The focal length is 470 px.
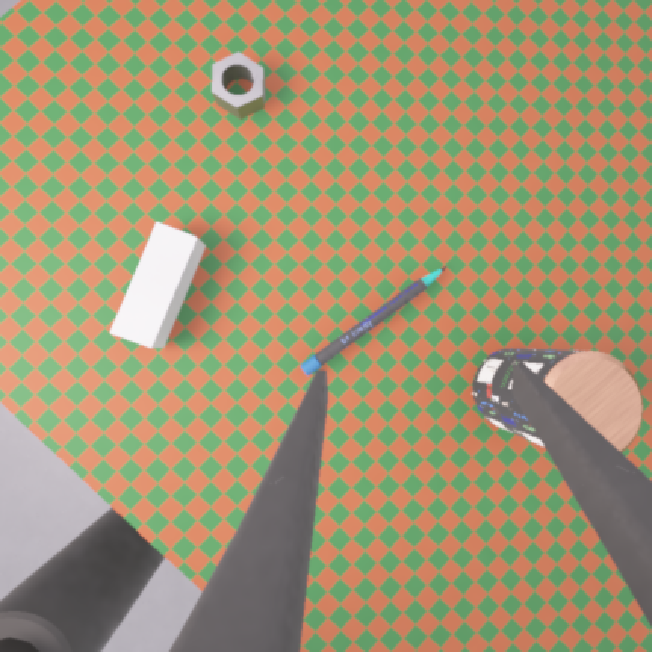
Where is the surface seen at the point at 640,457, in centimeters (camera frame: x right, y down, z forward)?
(27.1, 11.3, 38.9)

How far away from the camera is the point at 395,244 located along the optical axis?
389mm

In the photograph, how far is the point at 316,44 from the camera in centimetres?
39.2

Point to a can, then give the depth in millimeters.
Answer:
[574,380], 266 millimeters

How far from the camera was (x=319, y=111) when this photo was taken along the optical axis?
15.38 inches

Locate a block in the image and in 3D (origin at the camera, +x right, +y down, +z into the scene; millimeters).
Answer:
(158, 286), at (-121, -29, 353)

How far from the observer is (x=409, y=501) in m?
0.38

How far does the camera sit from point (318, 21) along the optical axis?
0.39m

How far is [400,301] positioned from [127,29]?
0.31m

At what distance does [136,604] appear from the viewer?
977 mm

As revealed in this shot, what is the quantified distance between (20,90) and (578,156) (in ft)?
1.51

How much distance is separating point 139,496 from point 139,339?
125 mm

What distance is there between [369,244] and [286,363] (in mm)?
119

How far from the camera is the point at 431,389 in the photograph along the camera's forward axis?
0.39 metres

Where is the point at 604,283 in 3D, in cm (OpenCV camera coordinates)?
(24.2, -3.7, 39.3)

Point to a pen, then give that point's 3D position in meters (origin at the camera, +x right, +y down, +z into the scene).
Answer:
[369,322], at (0.036, -0.003, 0.375)

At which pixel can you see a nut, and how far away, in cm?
(233, 73), 38.0 cm

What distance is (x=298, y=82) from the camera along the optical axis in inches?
15.39
